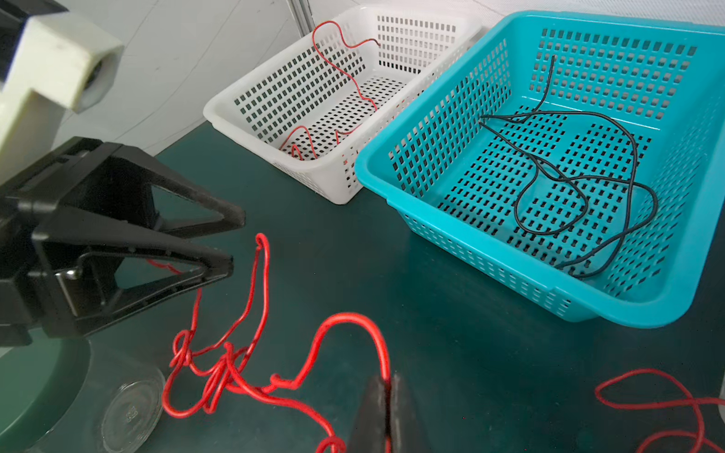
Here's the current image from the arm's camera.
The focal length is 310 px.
Q1. What depth does the camera see the spot at column 566, row 330 at (millimetres)? Digits only.
A1. 262

Q2. Find the real distance, not the image one, between the spot at column 612, row 248 and the spot at column 472, row 96. Use millimetres. Digits only.
A2. 227

Q3. Where along the depth axis is the spot at column 612, row 248, counting from the camera (millimetres)? Digits only.
A3. 289

